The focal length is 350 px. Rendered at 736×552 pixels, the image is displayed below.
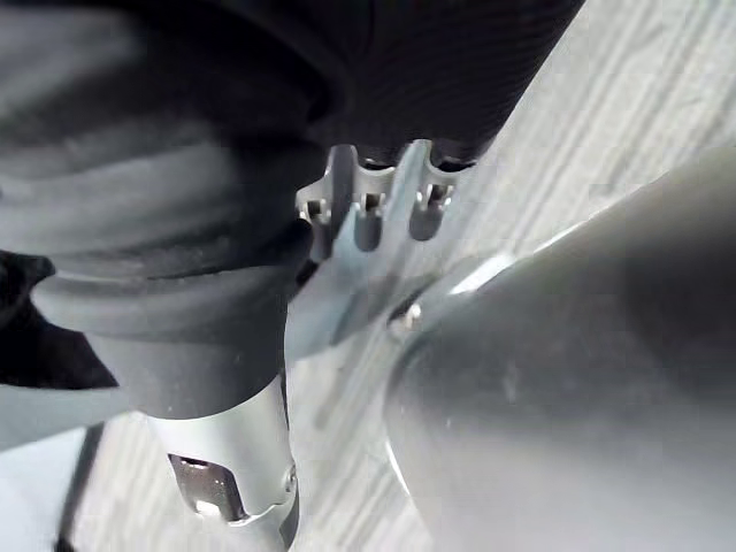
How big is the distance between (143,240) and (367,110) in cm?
4.4

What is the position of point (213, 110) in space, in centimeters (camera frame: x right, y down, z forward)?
(-1.7, -2.0, 3.9)

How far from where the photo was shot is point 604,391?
0.381ft

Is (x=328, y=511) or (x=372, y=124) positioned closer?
(x=372, y=124)

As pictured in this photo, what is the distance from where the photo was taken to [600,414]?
0.115 metres

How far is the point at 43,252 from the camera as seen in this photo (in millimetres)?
45

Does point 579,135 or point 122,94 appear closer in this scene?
point 122,94

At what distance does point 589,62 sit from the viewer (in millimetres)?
496

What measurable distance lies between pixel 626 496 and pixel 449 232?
514 millimetres

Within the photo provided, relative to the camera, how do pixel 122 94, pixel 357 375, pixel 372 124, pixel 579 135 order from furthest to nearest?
pixel 357 375 → pixel 579 135 → pixel 372 124 → pixel 122 94

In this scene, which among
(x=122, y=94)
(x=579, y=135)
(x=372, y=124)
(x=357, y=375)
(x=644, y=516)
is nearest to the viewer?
(x=122, y=94)

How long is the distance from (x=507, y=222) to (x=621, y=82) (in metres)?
0.237

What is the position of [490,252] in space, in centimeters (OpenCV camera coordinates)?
(21.2, -6.2, 56.5)

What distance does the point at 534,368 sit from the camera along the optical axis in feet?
0.484

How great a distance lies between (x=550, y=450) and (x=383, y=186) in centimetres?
12.6

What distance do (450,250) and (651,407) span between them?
50.2 cm

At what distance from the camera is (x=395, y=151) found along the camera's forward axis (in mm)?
115

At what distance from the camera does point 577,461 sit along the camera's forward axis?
120mm

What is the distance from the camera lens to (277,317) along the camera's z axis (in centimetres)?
6.6

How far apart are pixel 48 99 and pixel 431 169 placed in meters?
0.120

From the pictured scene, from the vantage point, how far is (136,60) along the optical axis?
33 millimetres

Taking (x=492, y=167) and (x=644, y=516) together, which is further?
(x=492, y=167)

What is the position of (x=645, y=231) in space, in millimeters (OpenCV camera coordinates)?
(119, -24, 144)
